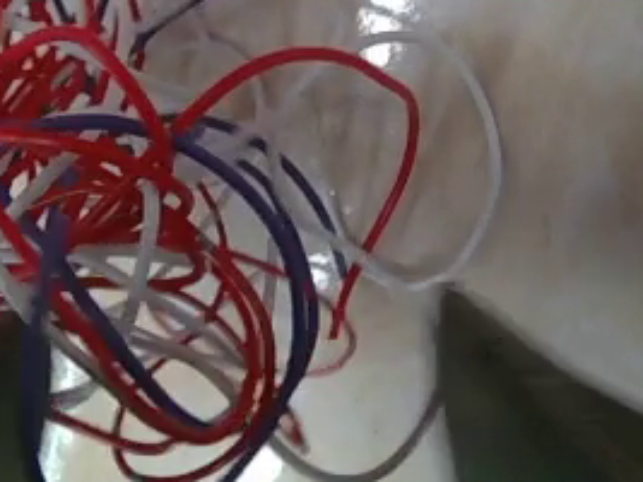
the spot at 251,114 camera range = 187 mm
the spot at 531,191 camera range = 158 mm
the spot at 302,15 camera range = 178 mm
the spot at 167,30 camera range = 197 mm
the spot at 535,145 camera range = 156 mm
the spot at 362,341 camera range = 182 mm
the spot at 46,369 / the spot at 535,145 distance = 85 mm
